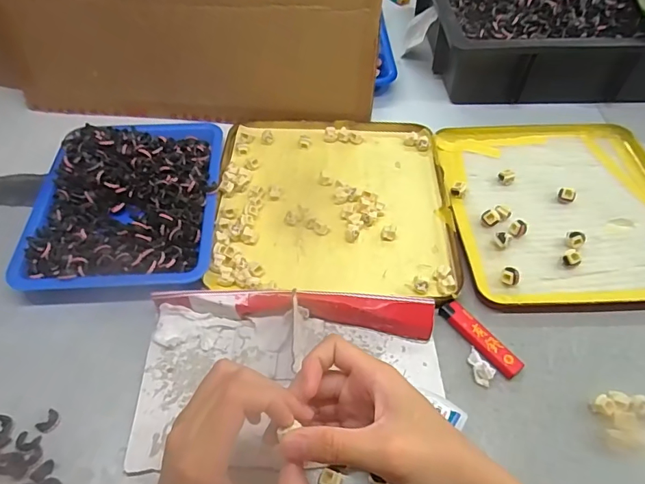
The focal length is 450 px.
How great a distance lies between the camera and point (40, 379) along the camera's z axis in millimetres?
361

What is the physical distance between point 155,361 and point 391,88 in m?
0.461

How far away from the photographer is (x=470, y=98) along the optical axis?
1.912ft

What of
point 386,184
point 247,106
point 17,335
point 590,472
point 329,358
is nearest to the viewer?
point 329,358

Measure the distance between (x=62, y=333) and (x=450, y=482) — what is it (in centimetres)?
32.4

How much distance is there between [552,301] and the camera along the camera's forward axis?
409 millimetres

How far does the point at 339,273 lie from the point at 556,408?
0.208 meters

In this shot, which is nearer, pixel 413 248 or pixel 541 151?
pixel 413 248

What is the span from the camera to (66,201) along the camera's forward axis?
44.7 cm

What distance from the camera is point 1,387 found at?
0.356 meters

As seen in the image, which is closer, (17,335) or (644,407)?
(644,407)

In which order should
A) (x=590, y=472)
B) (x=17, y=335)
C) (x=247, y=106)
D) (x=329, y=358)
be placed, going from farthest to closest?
(x=247, y=106) → (x=17, y=335) → (x=590, y=472) → (x=329, y=358)

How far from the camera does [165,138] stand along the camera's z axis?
509 mm

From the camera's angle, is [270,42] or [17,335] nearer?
[17,335]

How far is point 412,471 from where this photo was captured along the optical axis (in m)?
0.244

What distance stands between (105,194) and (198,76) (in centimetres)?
18.0

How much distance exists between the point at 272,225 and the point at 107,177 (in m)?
0.174

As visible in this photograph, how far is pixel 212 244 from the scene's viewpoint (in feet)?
1.398

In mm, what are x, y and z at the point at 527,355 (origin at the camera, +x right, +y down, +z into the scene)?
(172, 95, 382)

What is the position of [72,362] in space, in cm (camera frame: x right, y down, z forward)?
(-20.4, 9.8, 37.1)

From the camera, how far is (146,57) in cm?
51.9

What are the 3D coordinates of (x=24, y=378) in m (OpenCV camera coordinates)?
(-0.237, 0.108, 0.361)

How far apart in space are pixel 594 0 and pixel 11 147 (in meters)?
0.734
